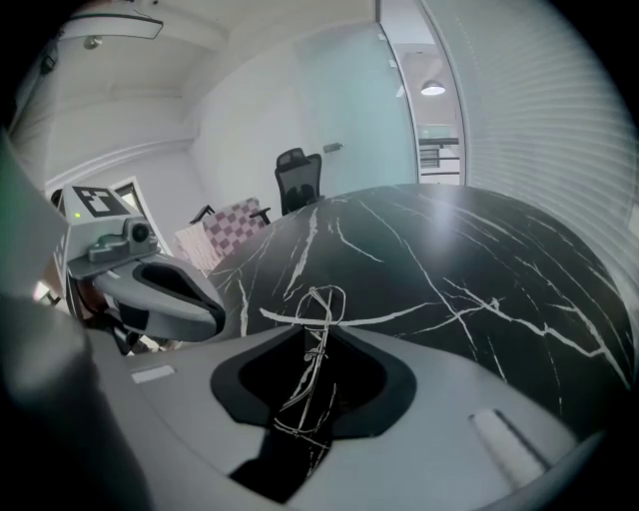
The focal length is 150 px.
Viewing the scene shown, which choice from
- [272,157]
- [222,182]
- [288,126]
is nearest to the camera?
[288,126]

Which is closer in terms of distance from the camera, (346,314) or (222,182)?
(346,314)

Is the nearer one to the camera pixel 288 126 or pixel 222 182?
pixel 288 126

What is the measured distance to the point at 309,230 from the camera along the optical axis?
346 mm

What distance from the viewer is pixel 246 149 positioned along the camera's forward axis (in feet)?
5.314

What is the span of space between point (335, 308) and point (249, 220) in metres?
1.423

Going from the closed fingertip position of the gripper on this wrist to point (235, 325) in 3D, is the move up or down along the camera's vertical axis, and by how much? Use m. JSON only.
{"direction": "down", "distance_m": 0.034}

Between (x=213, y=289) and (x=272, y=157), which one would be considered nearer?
(x=213, y=289)

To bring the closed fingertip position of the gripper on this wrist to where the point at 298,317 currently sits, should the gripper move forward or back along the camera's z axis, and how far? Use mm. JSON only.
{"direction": "forward", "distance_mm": 39}

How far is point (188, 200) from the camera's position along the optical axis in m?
1.959

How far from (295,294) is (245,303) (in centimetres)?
7.3

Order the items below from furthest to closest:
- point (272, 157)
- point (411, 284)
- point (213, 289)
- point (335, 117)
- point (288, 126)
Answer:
point (272, 157)
point (288, 126)
point (335, 117)
point (411, 284)
point (213, 289)

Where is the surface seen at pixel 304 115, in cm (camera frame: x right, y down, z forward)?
(-16.5, -146.6, 127.3)

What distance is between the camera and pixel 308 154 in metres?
1.493

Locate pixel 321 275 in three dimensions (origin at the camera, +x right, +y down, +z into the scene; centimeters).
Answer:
(0.3, 3.1, 19.4)

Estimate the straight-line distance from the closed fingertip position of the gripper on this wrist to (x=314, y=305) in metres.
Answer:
0.048

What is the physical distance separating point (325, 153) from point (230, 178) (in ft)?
4.790

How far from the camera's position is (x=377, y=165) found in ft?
4.519

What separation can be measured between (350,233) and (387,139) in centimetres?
157.4

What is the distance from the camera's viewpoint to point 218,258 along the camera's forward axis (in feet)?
3.461

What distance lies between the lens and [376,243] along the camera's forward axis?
223mm

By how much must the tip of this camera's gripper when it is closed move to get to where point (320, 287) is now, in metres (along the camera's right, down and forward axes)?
(0.009, -0.011, 0.068)

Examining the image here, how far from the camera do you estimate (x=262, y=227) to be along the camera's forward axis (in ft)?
4.879

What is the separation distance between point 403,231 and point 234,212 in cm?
133.7

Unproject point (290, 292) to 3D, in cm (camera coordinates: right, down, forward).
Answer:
(-3.7, 5.1, 18.2)

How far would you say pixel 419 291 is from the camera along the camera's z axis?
5.13 inches

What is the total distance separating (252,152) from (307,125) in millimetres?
795
